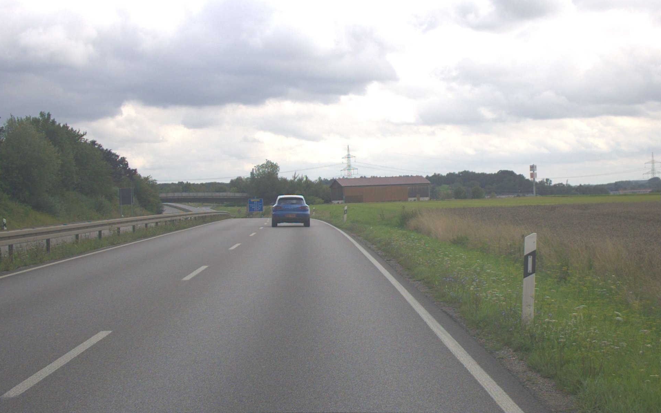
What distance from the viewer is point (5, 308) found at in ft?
50.5

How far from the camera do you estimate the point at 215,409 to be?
8.37 m

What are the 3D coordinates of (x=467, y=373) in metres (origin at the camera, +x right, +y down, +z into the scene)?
(1.15, 1.39, 9.98)

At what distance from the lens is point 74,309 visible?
15.4 metres

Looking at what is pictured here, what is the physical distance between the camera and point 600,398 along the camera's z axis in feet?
27.4

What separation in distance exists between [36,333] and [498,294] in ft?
21.9

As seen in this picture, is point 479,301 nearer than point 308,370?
No

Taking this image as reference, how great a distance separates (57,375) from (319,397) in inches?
96.2

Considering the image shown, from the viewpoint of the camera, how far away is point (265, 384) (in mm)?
9365

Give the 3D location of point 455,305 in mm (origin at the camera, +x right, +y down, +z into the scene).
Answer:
(1677, 1319, 15855)

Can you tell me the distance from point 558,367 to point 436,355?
1415 millimetres

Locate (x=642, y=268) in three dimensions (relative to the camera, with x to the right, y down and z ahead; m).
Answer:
(5.52, 1.09, 20.97)

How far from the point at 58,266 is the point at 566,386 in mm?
17320

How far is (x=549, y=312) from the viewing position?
12831 millimetres

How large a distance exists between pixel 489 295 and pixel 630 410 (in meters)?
8.34

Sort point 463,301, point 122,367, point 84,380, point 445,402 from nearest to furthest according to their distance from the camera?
point 445,402 → point 84,380 → point 122,367 → point 463,301

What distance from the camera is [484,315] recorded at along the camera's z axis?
1375cm

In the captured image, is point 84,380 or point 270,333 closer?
point 84,380

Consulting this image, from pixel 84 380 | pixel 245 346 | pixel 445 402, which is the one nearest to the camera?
pixel 445 402

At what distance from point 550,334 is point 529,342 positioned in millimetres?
267

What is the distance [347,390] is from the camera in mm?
9090

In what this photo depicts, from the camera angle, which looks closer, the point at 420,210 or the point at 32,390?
the point at 32,390

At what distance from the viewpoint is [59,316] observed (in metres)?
14.5
